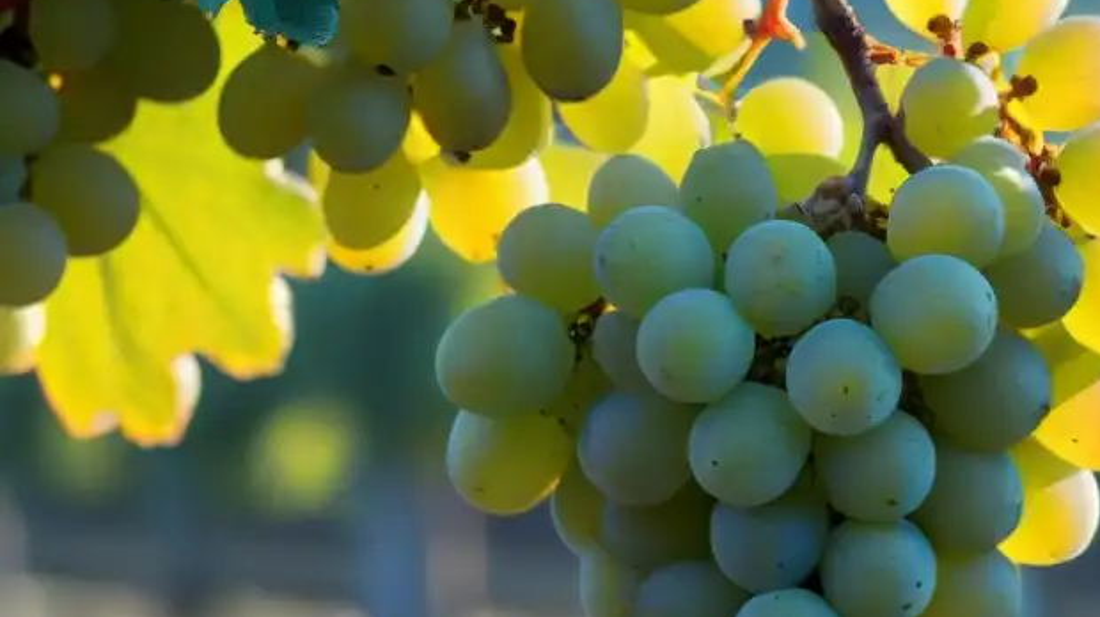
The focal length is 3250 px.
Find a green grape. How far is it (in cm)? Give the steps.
Position in the image: (504, 359)
Endpoints: (437, 376), (568, 339)
Apparent span = sqrt((568 - 437)^2 + (376 - 339)^2) = 136 px
True span: about 1.8 cm
Distance from the camera = focal length * true span / apparent span = 3250 * 1.8 / 136 = 43.0 cm
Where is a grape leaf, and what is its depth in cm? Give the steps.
Position in the image: (180, 277)
Endpoints: (107, 429), (252, 38)
Apparent span = sqrt((252 - 107)^2 + (429 - 38)^2) = 417 px
True span: about 6.7 cm
Distance from the camera = focal length * true span / apparent span = 3250 * 6.7 / 417 = 52.2 cm
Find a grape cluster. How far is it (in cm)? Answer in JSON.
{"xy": [836, 461], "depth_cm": 40.8}
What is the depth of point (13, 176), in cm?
45.0
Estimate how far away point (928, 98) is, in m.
0.41
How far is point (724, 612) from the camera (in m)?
0.42
